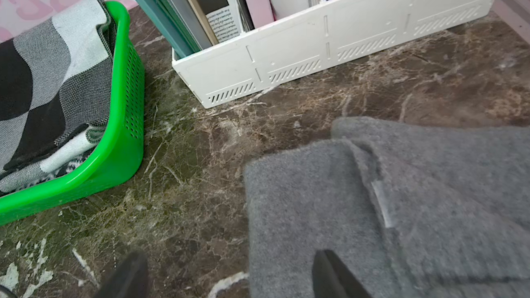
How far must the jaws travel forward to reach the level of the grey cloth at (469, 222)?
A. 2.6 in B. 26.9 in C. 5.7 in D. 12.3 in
A
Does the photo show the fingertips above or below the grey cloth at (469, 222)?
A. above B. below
B
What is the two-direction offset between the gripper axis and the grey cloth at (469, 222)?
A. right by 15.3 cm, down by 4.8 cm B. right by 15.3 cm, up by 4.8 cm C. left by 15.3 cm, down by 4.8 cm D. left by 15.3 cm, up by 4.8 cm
A
